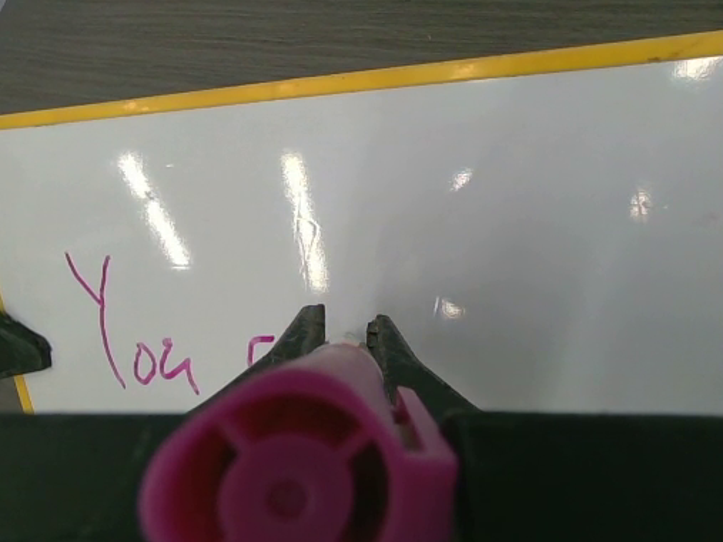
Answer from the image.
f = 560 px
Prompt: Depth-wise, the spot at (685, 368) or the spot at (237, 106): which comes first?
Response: The spot at (685, 368) is nearer the lens.

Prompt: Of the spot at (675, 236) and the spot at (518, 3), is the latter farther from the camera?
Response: yes

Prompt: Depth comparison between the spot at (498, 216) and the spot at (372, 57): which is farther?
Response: The spot at (372, 57), it's more distant.

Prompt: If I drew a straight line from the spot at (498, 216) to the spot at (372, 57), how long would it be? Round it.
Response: Around 27cm.

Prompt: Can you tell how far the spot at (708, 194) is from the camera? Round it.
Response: It's roughly 14cm from the lens.

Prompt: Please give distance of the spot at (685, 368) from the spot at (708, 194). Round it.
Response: About 5cm.

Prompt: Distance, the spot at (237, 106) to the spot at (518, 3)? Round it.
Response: I'd say 25cm.

